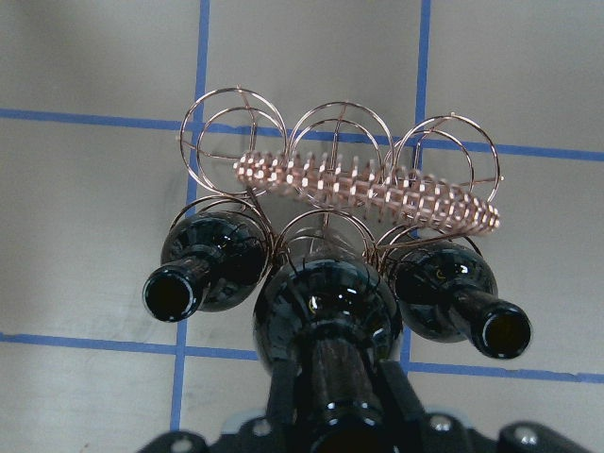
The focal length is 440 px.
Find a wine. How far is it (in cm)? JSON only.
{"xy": [214, 250], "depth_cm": 27.2}
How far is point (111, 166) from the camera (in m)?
0.464
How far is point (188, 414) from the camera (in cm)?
46.2
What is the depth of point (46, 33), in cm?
46.4
